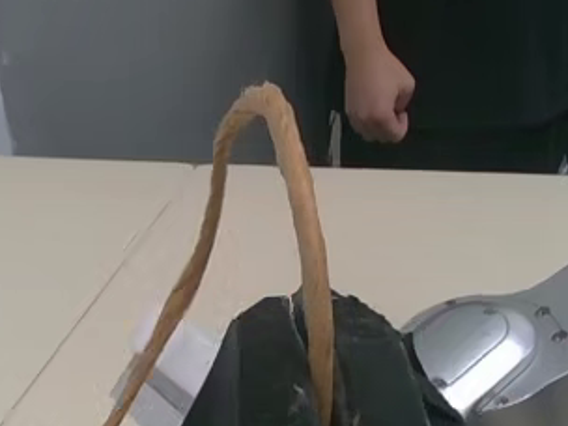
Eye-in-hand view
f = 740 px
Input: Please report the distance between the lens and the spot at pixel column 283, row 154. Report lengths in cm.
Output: The depth is 8.1 centimetres.
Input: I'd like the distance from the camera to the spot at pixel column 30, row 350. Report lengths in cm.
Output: I'd estimate 45.3 centimetres.
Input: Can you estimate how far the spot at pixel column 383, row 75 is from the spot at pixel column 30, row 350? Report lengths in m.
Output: Roughly 0.561 metres.
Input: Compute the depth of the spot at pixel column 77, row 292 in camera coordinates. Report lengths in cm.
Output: Somewhere near 51.4 centimetres.
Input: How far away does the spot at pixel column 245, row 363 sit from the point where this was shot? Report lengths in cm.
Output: Around 7.1 centimetres.
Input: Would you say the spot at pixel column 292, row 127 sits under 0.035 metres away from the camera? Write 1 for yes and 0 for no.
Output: 0
